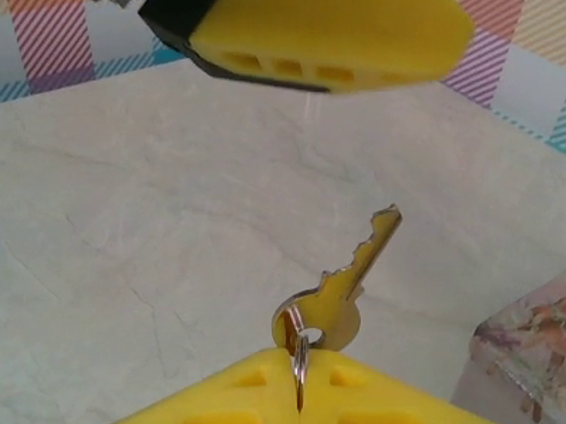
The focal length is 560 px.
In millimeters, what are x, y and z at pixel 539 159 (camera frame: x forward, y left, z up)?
(599, -281, 58)

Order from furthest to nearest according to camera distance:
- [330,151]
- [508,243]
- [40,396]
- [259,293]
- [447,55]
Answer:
[330,151], [508,243], [259,293], [40,396], [447,55]

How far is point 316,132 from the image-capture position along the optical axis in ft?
2.029

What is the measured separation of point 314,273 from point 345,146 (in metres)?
0.191

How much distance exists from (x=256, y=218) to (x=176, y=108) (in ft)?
0.700

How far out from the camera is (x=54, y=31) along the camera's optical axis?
0.693 metres

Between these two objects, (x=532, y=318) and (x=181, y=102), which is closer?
(x=532, y=318)

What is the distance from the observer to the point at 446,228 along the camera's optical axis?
0.508m

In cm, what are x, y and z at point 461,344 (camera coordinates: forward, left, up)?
(41.3, -13.2, -9.7)

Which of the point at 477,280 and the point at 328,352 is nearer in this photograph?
the point at 328,352

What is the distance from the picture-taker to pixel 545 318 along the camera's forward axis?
0.324 meters

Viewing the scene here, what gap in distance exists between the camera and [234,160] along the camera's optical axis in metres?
0.572

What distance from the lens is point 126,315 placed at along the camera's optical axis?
1.379ft

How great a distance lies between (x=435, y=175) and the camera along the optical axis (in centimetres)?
56.8

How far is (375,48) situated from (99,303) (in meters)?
0.361

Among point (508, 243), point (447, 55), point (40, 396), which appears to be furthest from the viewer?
point (508, 243)

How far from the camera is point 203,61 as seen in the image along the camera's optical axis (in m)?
0.140

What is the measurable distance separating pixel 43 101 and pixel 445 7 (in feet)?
2.020

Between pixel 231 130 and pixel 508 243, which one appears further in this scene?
pixel 231 130

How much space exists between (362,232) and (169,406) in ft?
1.419

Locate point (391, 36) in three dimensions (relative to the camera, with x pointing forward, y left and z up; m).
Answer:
(0.122, -0.024, 0.040)

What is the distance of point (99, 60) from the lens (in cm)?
75.1

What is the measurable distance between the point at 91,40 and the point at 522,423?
0.669 meters
